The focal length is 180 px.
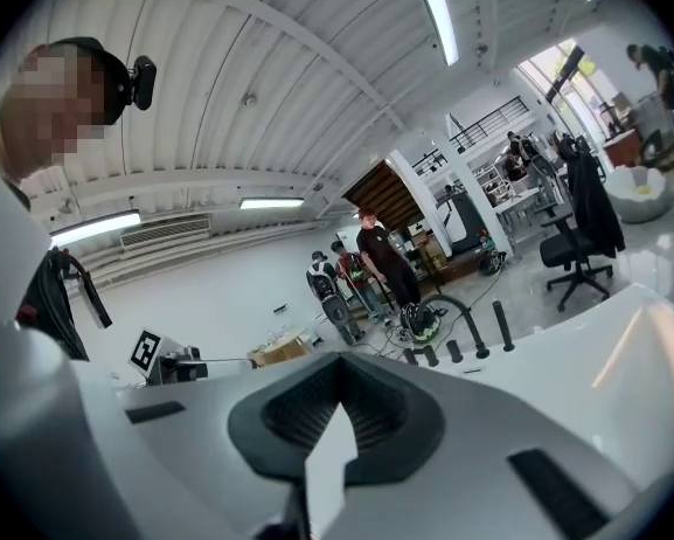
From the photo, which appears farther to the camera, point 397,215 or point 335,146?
point 397,215

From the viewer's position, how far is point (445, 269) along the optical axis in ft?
9.035

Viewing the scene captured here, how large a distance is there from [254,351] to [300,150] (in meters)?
3.145

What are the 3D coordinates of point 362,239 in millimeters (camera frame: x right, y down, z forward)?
(319, -385, 2151)

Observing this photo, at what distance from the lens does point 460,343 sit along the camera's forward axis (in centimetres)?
132.6

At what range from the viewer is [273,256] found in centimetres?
369.7

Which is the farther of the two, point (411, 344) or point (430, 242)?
point (430, 242)

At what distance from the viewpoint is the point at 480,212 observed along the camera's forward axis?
7.079 ft

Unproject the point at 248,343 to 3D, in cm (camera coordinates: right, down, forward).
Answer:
(-151.6, 125.0, 271.2)

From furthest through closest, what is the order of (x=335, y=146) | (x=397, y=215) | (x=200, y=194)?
(x=397, y=215)
(x=335, y=146)
(x=200, y=194)

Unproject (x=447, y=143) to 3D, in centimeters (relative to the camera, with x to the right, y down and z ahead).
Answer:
(174.2, -199.3, 212.8)

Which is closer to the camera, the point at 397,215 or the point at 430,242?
the point at 430,242

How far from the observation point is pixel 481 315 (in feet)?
4.815

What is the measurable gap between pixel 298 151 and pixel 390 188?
2525mm

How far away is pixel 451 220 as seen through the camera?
9.227 ft

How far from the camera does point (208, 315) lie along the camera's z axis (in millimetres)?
2489

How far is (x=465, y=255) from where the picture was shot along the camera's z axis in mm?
2591

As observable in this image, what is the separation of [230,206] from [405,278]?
2.642 meters

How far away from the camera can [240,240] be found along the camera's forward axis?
2.873 metres

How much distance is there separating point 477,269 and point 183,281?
15.780 feet

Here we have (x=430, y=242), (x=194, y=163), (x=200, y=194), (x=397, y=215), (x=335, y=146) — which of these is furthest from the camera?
(x=397, y=215)

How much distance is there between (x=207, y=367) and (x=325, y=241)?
4.769 metres

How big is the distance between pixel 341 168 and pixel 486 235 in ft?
9.511
